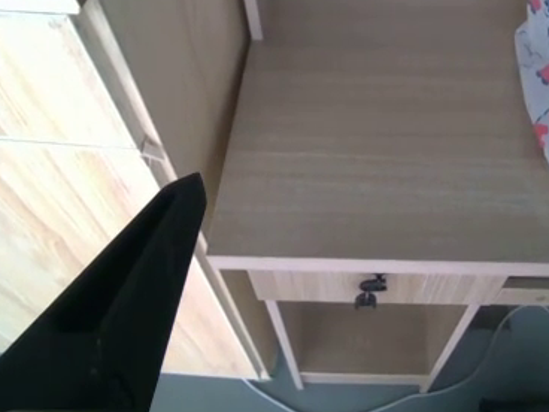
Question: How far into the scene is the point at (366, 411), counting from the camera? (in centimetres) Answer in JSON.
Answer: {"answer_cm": 104}

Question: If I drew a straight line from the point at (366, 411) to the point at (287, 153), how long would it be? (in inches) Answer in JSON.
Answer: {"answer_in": 28}

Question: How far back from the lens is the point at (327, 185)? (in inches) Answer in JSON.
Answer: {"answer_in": 20}

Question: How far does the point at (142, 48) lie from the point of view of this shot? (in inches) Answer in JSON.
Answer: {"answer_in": 15}

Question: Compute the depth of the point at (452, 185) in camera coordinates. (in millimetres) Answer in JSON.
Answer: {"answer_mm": 504}

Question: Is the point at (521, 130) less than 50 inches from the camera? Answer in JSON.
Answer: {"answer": true}

